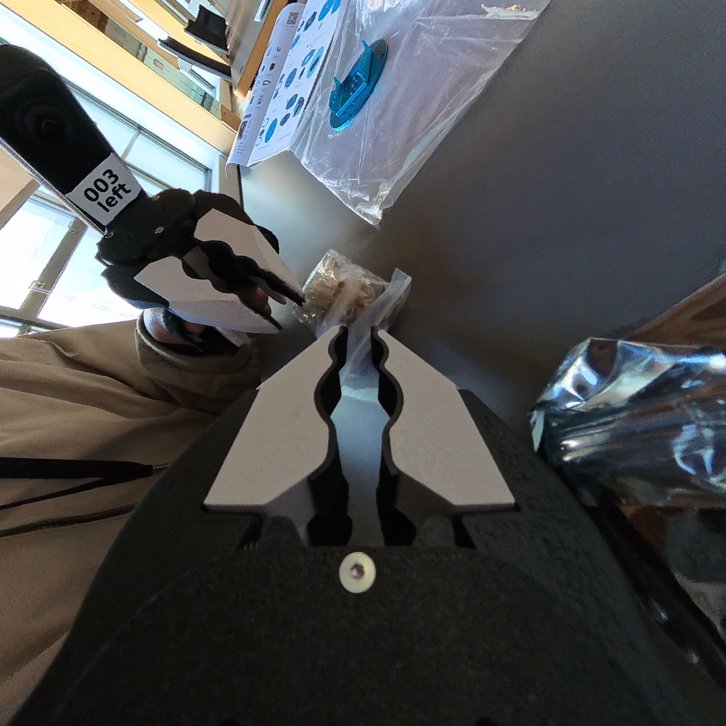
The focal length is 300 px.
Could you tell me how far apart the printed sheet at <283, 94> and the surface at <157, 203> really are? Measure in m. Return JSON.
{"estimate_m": 0.431}

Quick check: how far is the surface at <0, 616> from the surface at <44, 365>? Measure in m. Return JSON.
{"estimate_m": 0.241}

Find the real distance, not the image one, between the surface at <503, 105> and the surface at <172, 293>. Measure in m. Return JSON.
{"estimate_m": 0.200}

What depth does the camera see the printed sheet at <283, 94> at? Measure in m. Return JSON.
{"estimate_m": 0.494}

